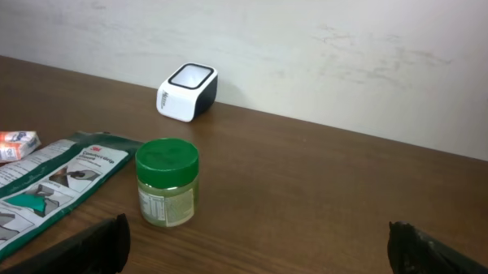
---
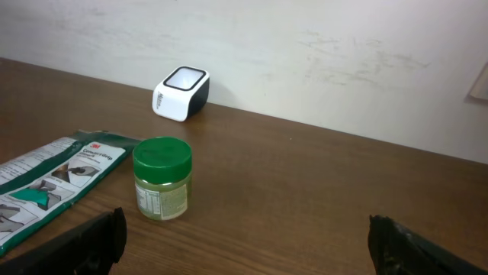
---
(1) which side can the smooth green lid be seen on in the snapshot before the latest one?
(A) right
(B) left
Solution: B
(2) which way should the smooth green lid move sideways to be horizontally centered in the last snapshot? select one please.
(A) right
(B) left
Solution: A
